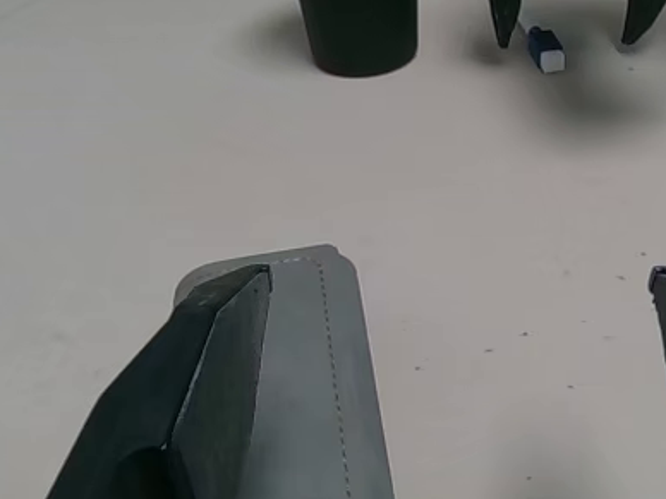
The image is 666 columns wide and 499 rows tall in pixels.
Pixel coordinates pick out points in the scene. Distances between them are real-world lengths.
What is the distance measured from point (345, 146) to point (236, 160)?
0.051 metres

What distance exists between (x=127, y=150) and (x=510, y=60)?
0.664ft

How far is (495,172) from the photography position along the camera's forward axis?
11.03 inches

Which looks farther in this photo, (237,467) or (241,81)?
(241,81)

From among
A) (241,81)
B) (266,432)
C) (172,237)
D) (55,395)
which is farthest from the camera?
(241,81)

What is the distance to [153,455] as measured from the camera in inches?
3.10

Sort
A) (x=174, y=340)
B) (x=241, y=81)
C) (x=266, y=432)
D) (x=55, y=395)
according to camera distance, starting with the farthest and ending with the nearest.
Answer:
(x=241, y=81), (x=55, y=395), (x=266, y=432), (x=174, y=340)

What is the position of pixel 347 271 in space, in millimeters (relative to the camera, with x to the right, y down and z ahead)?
(5, 7, 216)

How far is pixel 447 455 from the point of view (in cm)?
18.3

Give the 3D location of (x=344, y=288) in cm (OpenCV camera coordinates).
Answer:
(0.4, 1.2, 21.0)

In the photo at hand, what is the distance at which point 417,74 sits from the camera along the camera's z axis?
0.357 meters

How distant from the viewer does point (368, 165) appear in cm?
29.8

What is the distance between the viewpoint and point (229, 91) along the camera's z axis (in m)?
0.371

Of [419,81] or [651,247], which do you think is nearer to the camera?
[651,247]

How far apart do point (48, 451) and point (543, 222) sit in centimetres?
18.3

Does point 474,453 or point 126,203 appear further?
point 126,203

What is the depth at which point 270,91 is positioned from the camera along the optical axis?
36.4 centimetres

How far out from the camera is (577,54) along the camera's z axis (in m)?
0.350

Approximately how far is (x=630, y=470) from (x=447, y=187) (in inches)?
5.54

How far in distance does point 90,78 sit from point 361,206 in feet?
0.710

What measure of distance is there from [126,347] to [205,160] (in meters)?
0.113

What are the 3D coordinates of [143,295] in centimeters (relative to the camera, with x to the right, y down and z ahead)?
(-6.8, 1.7, 25.5)

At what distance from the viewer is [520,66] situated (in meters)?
0.349
